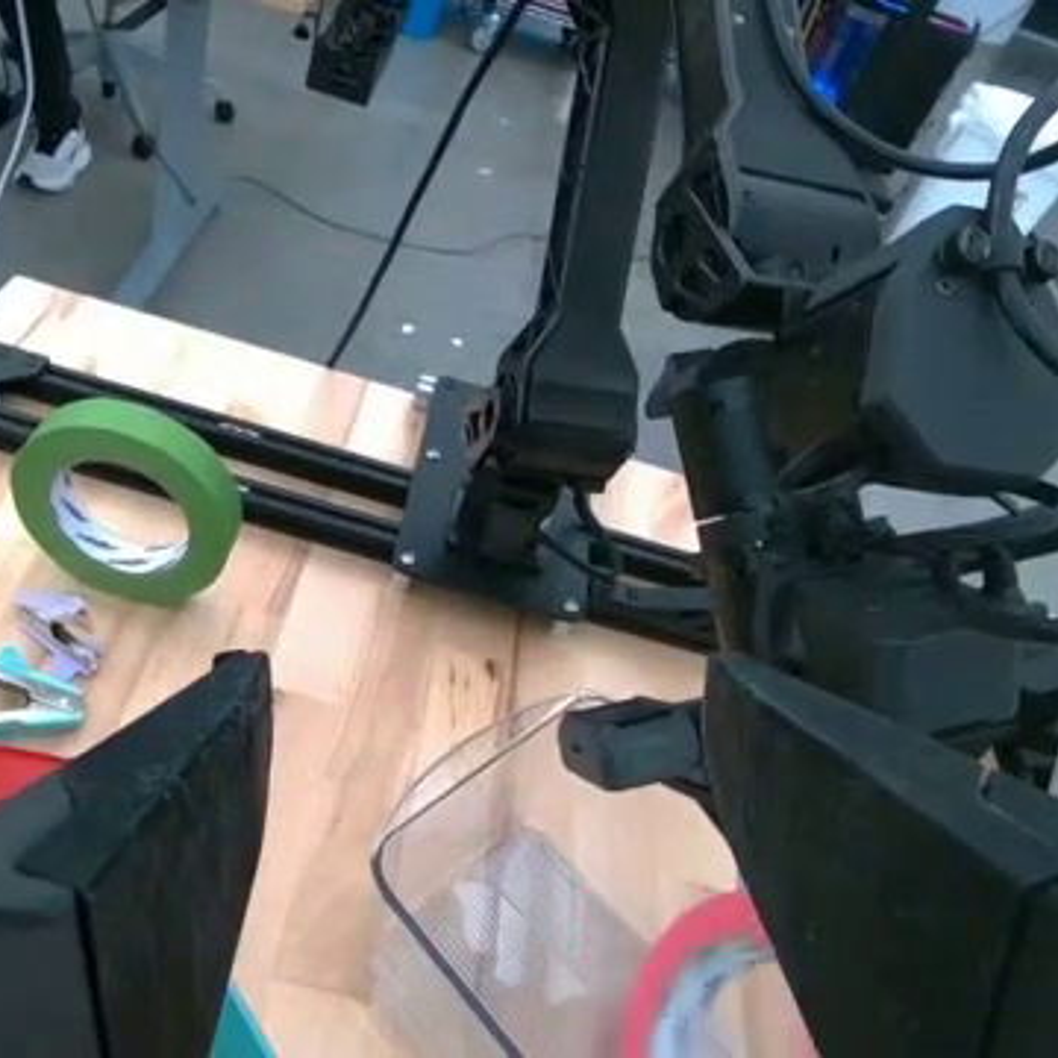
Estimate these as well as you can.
Estimate the width of the green tape roll located at (104, 430): is it below 5 cm?
Answer:
No.
To get the green tape roll located at (104, 430) to the horizontal middle of the wrist-camera image, which way does it need to be moved sideways?
Answer:
Right.
